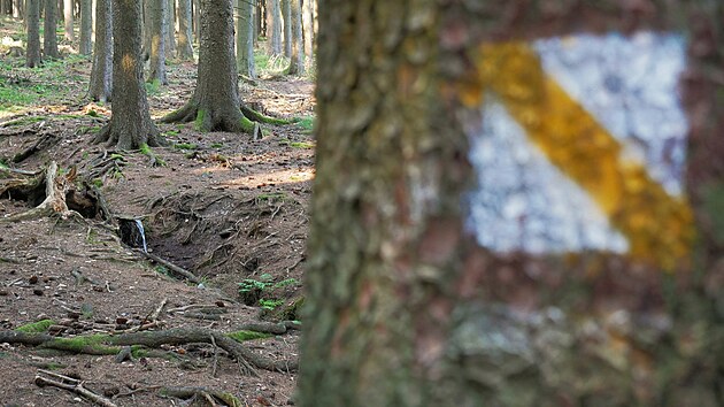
Prompt: Can the hand, opened 4cm, get around the trail marker blaze? Answer yes or no.
Response: No

